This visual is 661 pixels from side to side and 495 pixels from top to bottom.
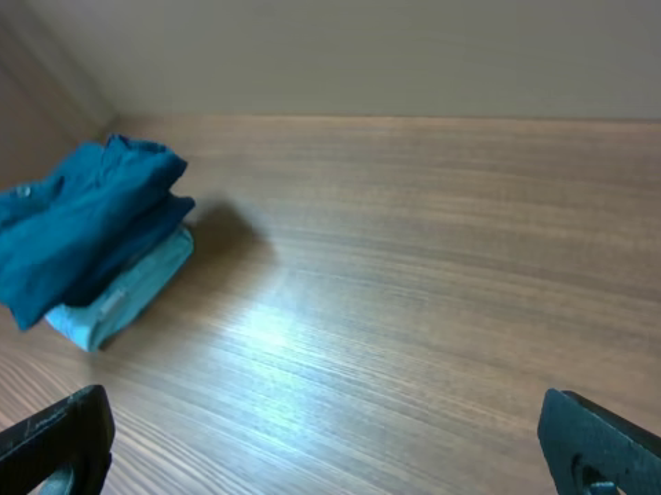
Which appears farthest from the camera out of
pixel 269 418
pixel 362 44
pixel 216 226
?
pixel 216 226

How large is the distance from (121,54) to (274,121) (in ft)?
1.00

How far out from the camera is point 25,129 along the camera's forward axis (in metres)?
0.83

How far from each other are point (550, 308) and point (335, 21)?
1.366 ft

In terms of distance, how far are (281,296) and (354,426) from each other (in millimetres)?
178

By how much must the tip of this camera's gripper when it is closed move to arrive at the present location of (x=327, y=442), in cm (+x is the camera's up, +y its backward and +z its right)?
(-14.5, -31.6, -0.4)

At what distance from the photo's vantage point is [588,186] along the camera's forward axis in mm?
473

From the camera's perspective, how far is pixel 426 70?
0.56 meters

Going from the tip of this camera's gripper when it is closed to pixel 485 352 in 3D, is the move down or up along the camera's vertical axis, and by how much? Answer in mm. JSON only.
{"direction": "down", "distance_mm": 63}

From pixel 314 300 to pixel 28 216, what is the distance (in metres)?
0.39

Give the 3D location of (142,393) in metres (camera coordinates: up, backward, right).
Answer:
(-0.168, -0.513, -0.215)

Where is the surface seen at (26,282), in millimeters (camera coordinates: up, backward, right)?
(-38, -481, -327)

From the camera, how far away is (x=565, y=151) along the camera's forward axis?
51.0 centimetres

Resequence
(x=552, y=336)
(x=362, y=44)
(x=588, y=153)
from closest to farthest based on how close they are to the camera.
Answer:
(x=552, y=336), (x=588, y=153), (x=362, y=44)

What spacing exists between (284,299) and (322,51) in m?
0.34

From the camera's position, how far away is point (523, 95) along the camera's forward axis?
21.00 inches

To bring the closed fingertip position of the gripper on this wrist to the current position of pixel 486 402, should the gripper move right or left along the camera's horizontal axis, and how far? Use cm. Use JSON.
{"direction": "right", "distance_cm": 13.5}

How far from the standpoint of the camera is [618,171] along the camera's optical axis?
0.47 metres

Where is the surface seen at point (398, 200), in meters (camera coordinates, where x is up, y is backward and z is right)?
(0.059, -0.553, 0.085)

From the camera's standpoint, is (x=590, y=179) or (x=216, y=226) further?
(x=216, y=226)

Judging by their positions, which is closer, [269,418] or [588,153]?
[269,418]

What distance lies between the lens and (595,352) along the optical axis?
1.239 ft

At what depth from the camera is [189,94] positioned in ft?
2.65

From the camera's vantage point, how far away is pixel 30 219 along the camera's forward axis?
55.2cm

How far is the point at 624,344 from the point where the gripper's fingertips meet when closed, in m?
0.38

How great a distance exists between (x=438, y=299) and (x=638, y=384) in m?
0.18
